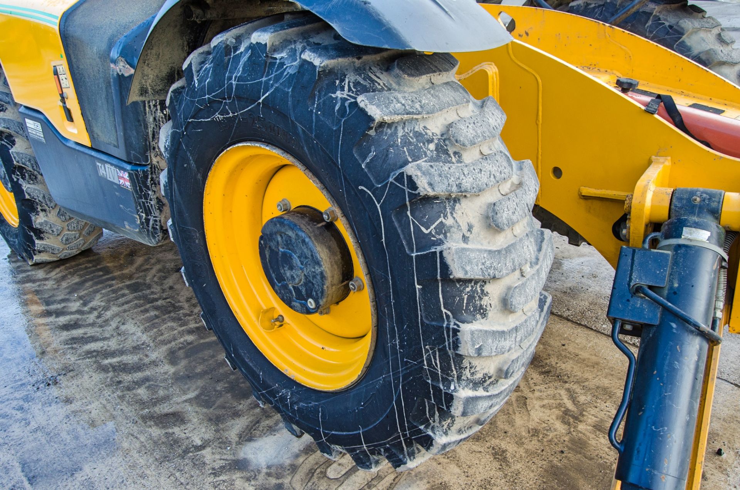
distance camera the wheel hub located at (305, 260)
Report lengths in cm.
201.1 cm.
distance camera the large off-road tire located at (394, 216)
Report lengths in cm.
169.8 cm.
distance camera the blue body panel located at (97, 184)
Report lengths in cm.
272.0 cm.
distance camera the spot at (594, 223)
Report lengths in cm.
224.8 cm.
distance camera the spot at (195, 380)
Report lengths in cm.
278.1 cm.
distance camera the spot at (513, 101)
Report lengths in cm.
229.1 cm.
